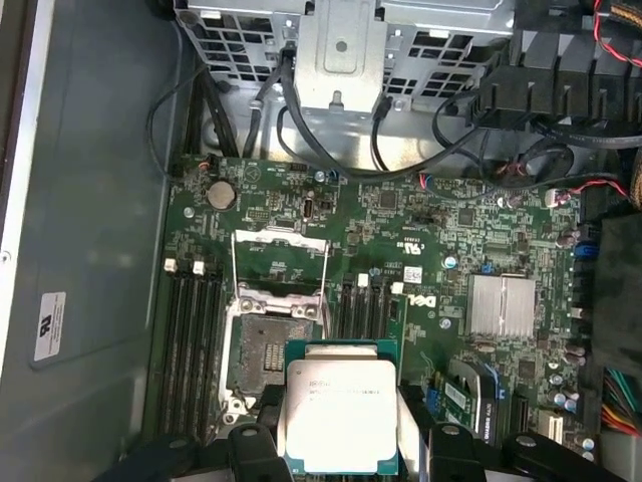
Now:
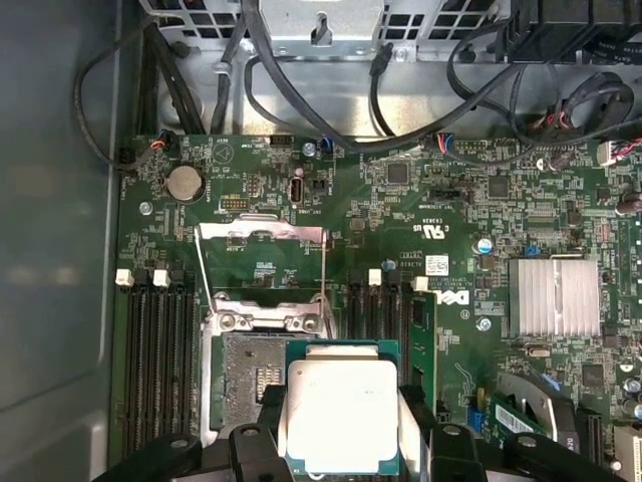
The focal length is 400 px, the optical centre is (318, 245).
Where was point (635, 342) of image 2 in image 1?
[561, 346]
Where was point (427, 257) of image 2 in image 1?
[406, 268]
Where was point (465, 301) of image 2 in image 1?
[433, 304]
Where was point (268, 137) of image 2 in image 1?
[289, 163]
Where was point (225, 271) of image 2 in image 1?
[247, 266]
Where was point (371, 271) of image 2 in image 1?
[361, 275]
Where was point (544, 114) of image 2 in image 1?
[506, 162]
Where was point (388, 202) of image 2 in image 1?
[379, 222]
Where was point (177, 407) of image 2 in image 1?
[202, 369]
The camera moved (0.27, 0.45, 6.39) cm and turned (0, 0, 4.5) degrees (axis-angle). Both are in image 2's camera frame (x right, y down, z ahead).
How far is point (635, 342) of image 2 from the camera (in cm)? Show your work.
Match in image 1: (561, 346)
Lens distortion: small
With the camera's turn undone = (561, 346) rotated by (0, 0, -4.5) degrees = (568, 327)
Parallax in x = 568 − 635 = -67 px
Pixels from centre = 568 − 318 = 250 px
Depth = (focal length × move right − pixels from centre × move ahead) ÷ parallax = (400 × 0.27 − 250 × 6.39) ÷ (-67) = (108 − 1597.5) ÷ (-67) = -1489.5 ÷ (-67) = 22.2 cm
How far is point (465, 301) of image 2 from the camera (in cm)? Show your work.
Match in image 1: (433, 304)
Lens distortion: small
With the camera's turn undone = (433, 304) rotated by (0, 0, -4.5) degrees = (437, 295)
Parallax in x = 437 − 465 = -28 px
Pixels from centre = 437 − 318 = 119 px
Depth = (focal length × move right − pixels from centre × move ahead) ÷ parallax = (400 × 0.27 − 119 × 6.39) ÷ (-28) = (108 − 760.41) ÷ (-28) = -652.41 ÷ (-28) = 23.3 cm
